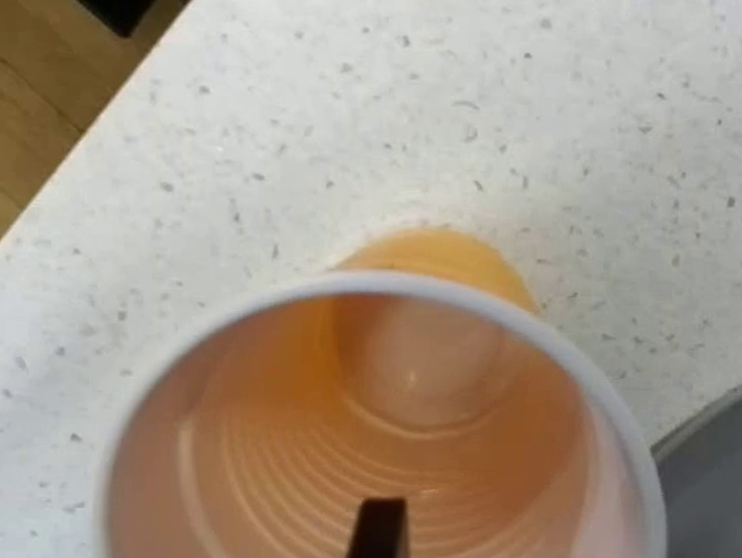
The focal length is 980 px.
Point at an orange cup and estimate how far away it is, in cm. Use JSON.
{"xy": [381, 383], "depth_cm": 27.0}
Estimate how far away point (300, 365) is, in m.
0.244
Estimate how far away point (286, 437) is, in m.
0.228
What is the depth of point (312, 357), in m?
0.254
